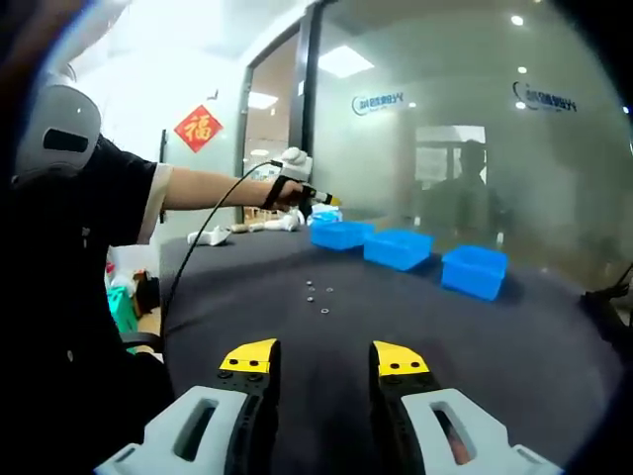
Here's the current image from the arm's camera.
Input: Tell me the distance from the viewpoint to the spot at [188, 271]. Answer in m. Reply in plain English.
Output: 0.350 m.
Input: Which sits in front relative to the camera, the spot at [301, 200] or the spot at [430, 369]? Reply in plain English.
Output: the spot at [430, 369]
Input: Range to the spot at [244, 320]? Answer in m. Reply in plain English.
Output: Its depth is about 0.228 m.
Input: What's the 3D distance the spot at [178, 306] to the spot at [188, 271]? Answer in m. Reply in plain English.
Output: roughly 0.139 m
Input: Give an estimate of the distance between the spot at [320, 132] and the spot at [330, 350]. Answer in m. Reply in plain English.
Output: Roughly 0.977 m in a straight line.
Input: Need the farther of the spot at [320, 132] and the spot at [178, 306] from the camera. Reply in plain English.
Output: My answer is the spot at [320, 132].
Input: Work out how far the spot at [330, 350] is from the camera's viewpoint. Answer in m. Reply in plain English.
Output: About 0.188 m.
